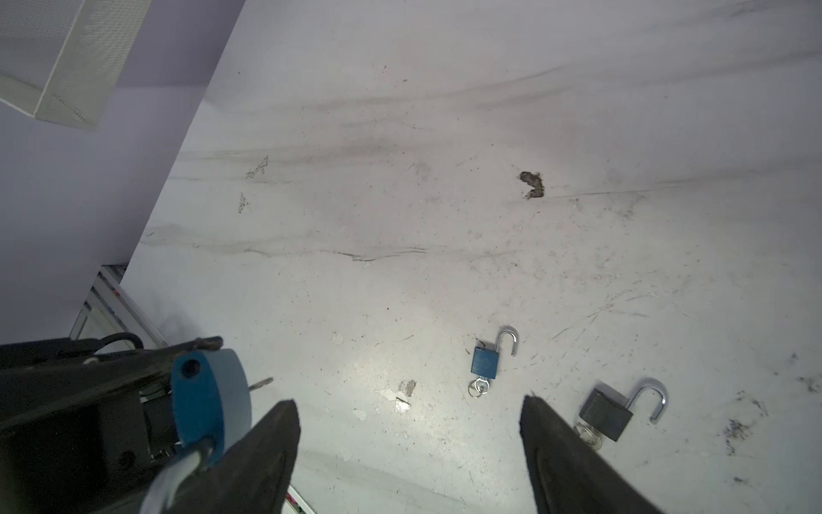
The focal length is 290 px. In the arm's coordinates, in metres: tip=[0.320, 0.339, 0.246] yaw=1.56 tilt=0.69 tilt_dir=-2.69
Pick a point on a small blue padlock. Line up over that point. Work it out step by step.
Small blue padlock: pixel (486, 357)
Where the gripper would land: (477, 329)
Gap right in the image ≈ 0.009 m
Gap up in the image ≈ -0.025 m
Image right, in the arm's axes = (cos(yaw), sin(yaw)) = (cos(1.56), sin(1.56)) = (0.011, 1.000)
Image up, in the arm's axes = (-sin(yaw), cos(yaw)) = (-1.000, 0.011)
Move = gap right × image right + gap up × image up = 0.009 × (0.011, 1.000) + (-0.025) × (-1.000, 0.011) = (0.025, 0.009) m
New position = tip + move = (0.320, 0.339) + (0.025, 0.009) = (0.345, 0.348) m
Distance to move = √(0.025² + 0.009²) = 0.027 m
Lined up before the move (within 0.02 m)? 0.027 ≥ 0.02, so no
